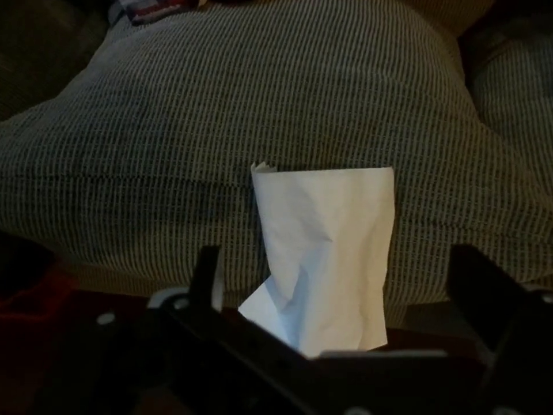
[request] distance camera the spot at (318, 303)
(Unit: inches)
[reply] 13.5 in
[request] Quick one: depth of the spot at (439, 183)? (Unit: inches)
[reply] 14.6 in
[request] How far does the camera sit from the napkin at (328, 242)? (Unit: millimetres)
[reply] 334 mm
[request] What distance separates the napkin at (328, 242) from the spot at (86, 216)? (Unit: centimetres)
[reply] 21.6 cm
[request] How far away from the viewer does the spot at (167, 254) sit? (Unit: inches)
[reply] 15.2 in
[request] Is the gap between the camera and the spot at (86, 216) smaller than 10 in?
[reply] no
